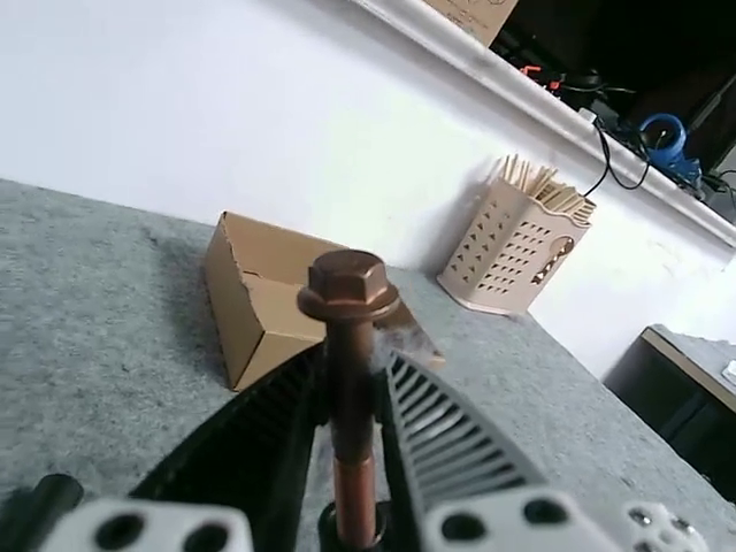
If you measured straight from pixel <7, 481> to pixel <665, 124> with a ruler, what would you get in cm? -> 101.7 cm
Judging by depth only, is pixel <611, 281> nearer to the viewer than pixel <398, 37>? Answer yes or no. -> No
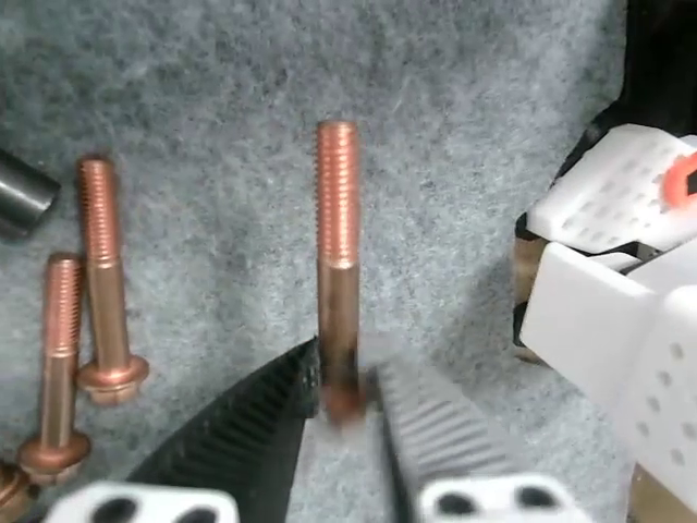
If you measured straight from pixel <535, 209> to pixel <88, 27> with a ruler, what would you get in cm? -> 16.0 cm
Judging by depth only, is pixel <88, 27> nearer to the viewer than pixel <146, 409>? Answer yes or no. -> Yes
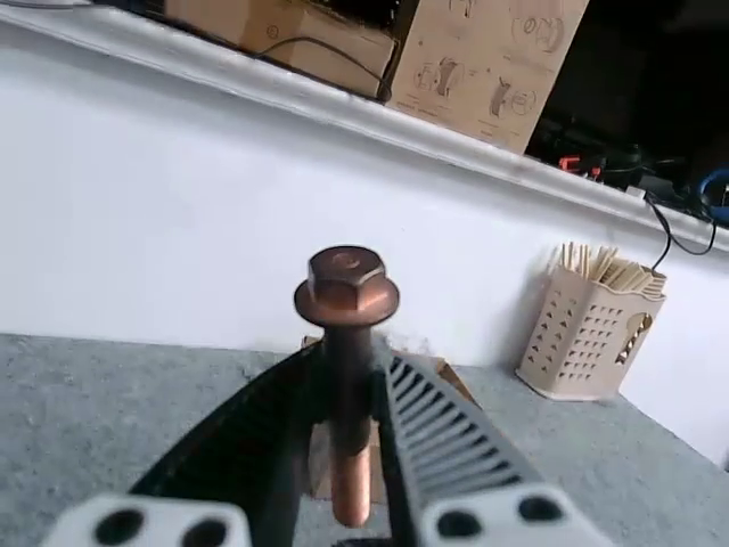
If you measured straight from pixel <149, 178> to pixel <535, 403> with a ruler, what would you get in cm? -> 49.0 cm
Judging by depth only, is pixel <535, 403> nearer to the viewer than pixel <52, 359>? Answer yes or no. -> No
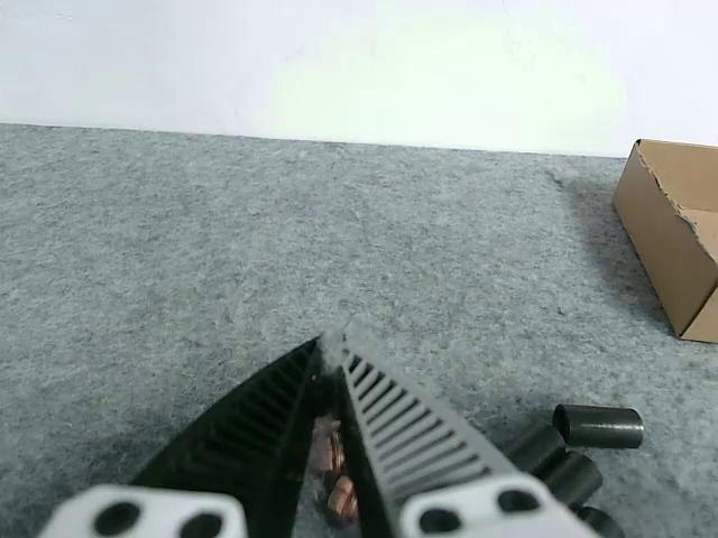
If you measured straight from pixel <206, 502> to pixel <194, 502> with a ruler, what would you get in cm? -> 0.2 cm
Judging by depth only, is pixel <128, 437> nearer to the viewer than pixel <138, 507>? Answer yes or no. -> No
